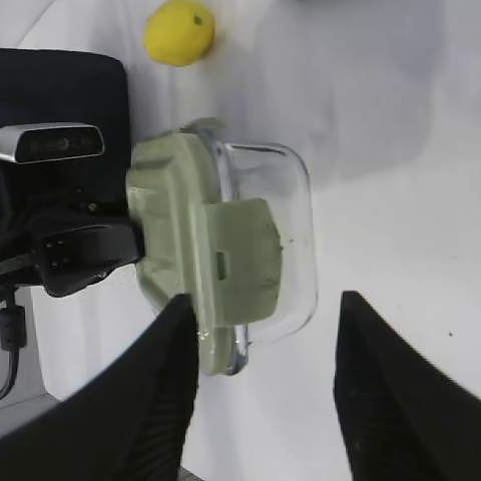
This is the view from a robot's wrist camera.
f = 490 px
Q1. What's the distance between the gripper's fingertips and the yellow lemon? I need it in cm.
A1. 33.7

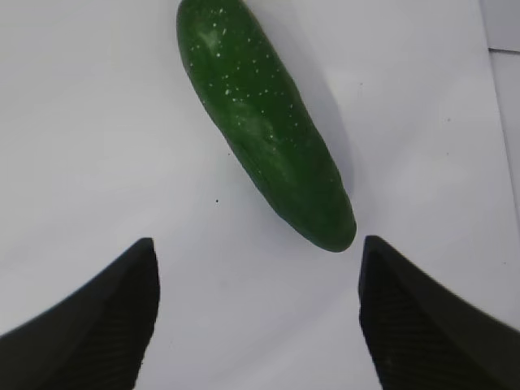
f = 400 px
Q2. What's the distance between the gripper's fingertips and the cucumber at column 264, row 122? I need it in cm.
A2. 10.7

